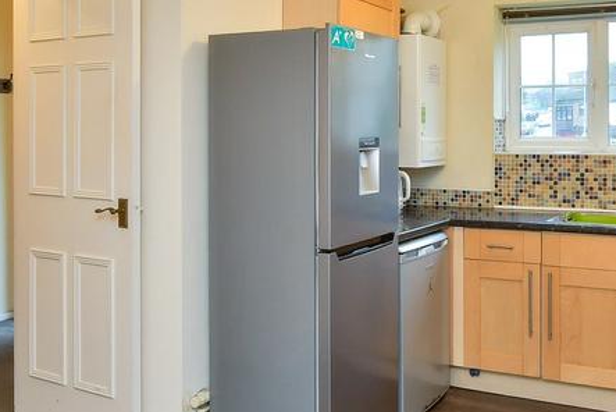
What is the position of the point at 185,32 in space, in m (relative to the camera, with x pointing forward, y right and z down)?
(2.92, -0.48, -0.70)

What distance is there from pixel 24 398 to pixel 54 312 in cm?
46

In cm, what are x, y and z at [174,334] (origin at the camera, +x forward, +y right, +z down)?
(303, -51, 50)

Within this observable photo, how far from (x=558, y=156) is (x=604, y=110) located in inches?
14.7

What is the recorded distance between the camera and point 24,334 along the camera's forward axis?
11.2 feet

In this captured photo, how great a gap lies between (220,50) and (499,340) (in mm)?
2078

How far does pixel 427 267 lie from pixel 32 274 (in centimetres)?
179

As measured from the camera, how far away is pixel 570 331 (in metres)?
3.51

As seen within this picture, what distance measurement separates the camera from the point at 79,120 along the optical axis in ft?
10.2

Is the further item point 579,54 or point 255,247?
point 579,54

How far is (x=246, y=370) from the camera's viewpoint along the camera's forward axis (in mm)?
2998

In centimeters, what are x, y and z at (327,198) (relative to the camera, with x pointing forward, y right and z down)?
(276, 9, -3)

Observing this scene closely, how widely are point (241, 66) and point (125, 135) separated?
53cm

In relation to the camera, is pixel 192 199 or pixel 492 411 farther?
pixel 492 411

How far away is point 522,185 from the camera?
4.12 m

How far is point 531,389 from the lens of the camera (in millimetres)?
3744

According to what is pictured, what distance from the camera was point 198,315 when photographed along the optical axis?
3.10m

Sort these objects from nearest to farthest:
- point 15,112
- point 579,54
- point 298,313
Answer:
1. point 298,313
2. point 15,112
3. point 579,54

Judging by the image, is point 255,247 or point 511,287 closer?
point 255,247

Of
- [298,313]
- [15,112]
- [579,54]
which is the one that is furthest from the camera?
[579,54]

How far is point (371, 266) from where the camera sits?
10.00ft

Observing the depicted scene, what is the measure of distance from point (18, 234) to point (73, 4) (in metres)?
1.04

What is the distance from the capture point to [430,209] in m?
4.30
